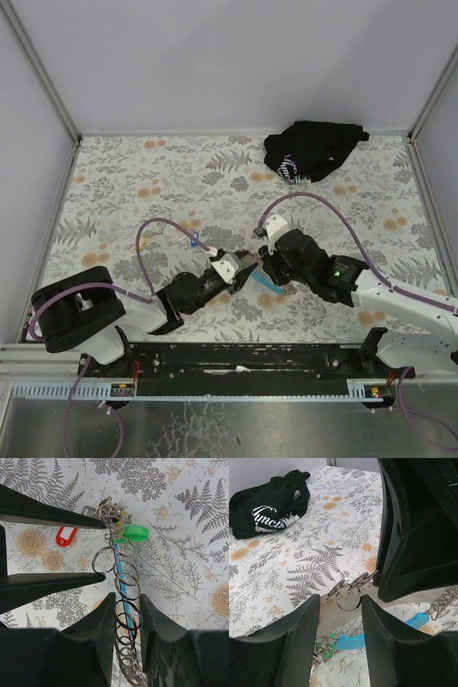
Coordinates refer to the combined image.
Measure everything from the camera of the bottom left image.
Operator: From where the camera sits, does the spot at pixel <187, 568> lie nearer than the spot at pixel <62, 579>? Return JSON.
Robot: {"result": false}
Operator: From where the camera sits, does the spot at pixel <100, 581> lie nearer than the spot at pixel <123, 559>? Return JSON.
Robot: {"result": true}
Operator: From where this photo was taken, how far away is the spot at pixel <189, 523>, in mm? Return JSON.
Robot: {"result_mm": 254}
Operator: What distance separates the spot at pixel <187, 568> from the spot at pixel <88, 506>, in mm? Return JSON.
Robot: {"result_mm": 165}
Operator: what is distance of the spot at pixel <88, 506> to the camera
(Unit: mm) Return JSON.
Robot: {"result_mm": 267}
Operator: Determine whether the spot at pixel <216, 484> is positioned at a distance of less than 500 mm from the camera. Return JSON.
Robot: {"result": true}
Operator: In three-dimensional space, how far apart are the spot at pixel <189, 523> and the spot at pixel <216, 484>, in mm? Return JSON.
Robot: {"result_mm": 67}
